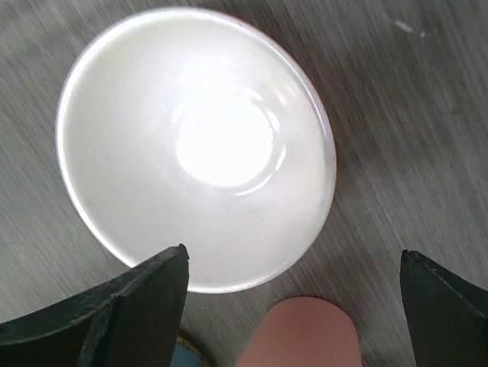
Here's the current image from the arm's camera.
Which way is the bowl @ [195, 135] from the fingertips, left or right, and how far? Left 5.1 cm
How far is it, along the gripper's heading, from the fingertips to the bowl? About 8.2 cm
